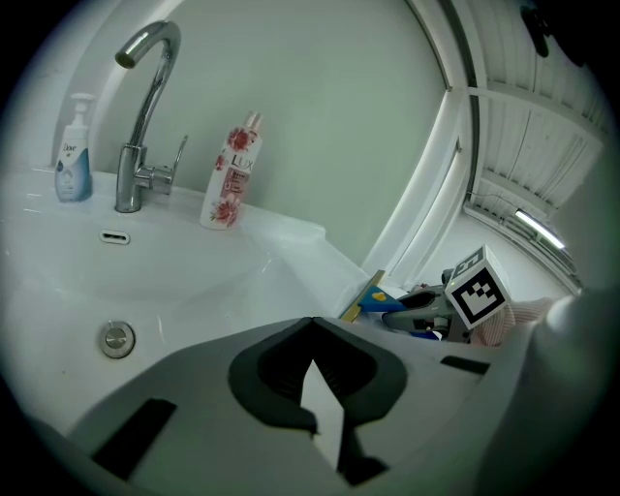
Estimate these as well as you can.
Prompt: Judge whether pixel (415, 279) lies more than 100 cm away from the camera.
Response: yep

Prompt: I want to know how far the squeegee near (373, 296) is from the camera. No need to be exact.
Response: about 25 cm

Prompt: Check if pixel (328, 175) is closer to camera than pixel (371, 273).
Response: yep

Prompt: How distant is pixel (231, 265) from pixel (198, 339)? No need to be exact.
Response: about 14 cm

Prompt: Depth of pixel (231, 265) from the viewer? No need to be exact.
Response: about 26 cm

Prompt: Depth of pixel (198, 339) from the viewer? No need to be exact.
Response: about 18 cm

